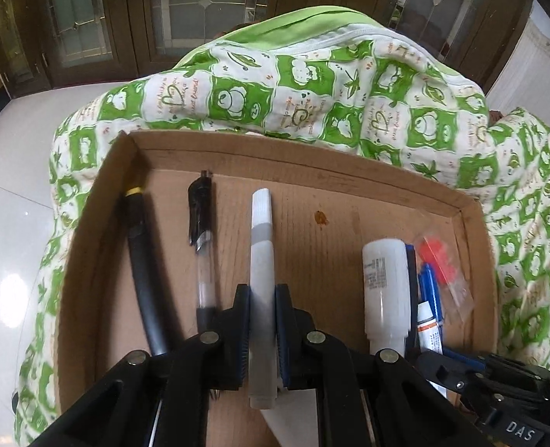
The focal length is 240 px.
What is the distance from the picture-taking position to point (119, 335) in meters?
0.107

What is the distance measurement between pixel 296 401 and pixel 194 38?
117.4cm

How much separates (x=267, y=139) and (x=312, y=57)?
3.66 inches

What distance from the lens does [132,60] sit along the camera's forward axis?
822 millimetres

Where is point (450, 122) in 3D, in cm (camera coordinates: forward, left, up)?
(13.9, -14.0, 8.0)

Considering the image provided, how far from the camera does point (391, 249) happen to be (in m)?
0.130

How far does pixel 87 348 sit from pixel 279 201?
15.5 cm

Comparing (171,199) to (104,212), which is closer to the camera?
(104,212)

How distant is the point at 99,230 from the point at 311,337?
124mm

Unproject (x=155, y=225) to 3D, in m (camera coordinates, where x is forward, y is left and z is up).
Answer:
(0.140, 0.076, -0.001)

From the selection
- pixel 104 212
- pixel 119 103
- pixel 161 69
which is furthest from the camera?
pixel 161 69

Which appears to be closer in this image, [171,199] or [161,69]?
[171,199]

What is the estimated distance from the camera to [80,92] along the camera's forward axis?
856mm

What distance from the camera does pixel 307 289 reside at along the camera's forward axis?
141 mm

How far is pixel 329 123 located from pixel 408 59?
0.298ft

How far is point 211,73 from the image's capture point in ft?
0.467

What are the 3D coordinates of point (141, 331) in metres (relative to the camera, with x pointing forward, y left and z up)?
(0.111, 0.076, -0.062)

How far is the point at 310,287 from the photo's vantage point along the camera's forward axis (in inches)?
5.59

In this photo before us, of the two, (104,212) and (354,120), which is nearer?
(104,212)

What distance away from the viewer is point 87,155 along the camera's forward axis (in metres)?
0.152

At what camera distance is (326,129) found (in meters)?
0.187

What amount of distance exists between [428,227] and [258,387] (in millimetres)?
185

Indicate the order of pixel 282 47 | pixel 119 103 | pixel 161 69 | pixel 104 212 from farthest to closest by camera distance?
pixel 161 69 → pixel 282 47 → pixel 119 103 → pixel 104 212
